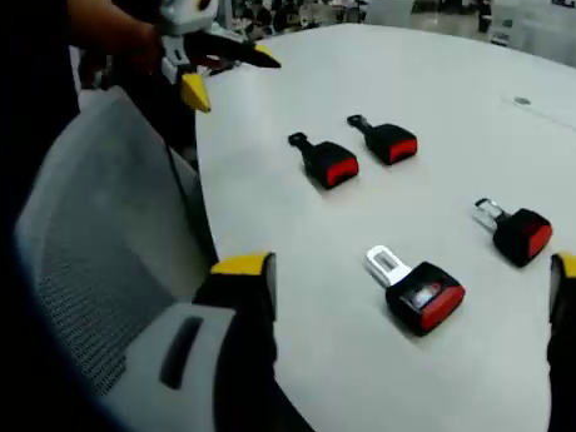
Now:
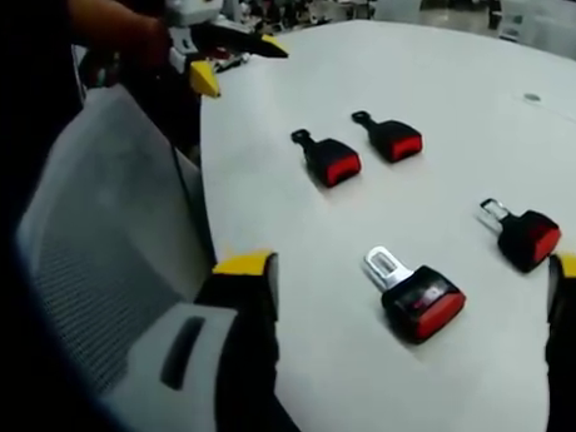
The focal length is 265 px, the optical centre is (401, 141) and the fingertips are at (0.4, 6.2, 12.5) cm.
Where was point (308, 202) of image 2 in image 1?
[307, 203]
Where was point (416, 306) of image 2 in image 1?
[419, 300]
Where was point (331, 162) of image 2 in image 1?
[329, 164]
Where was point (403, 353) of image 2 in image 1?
[407, 346]
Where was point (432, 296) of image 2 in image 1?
[434, 290]
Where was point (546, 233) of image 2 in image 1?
[538, 230]
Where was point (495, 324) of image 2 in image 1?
[493, 316]
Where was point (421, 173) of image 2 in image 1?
[417, 174]
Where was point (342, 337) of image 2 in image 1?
[347, 332]
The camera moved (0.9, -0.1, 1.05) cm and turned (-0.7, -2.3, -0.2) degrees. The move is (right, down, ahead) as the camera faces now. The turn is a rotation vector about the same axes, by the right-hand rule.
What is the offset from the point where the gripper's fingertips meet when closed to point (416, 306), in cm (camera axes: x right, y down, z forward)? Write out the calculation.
Match in image 1: (419, 300)
Lens distortion: significant, but it mostly cancels in the depth
Corrected for the turn = (419, 300) rotated by (0.7, 2.3, 0.2) degrees = (429, 296)
Parallax in x = 429 − 416 = 13 px
Pixels from centre = 429 − 401 = 28 px
Depth = (focal length × move right − pixels from centre × move ahead) / parallax = (265 × 0.9 − 28 × 1.05) / 13 = (238.5 − 29.4) / 13 = 209.1 / 13 = 16.1 cm
Right of the camera ≈ 1.1 cm
Down from the camera ≈ 11.7 cm
From the fingertips = (right, down, depth) − fingertips = (1.1, 11.7, 16.1) − (0.4, 6.2, 12.5) = (0.7, 5.5, 3.6) cm
Would closing now pinch that exact spot? no
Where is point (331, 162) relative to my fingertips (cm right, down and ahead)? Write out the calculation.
Match in image 1: (329, 164)
Lens distortion: small
Corrected for the turn = (329, 164) rotated by (0.7, 2.3, 0.2) degrees = (340, 160)
Parallax in x = 340 − 331 = 9 px, too small to triangulate
Depth ≈ 29.1 cm
Right of the camera ≈ -7.9 cm
Down from the camera ≈ 2.4 cm
From the fingertips = (right, down, depth) − fingertips = (-7.9, 2.4, 29.1) − (0.4, 6.2, 12.5) = (-8.3, -3.8, 16.6) cm
Would closing now pinch that exact spot? no
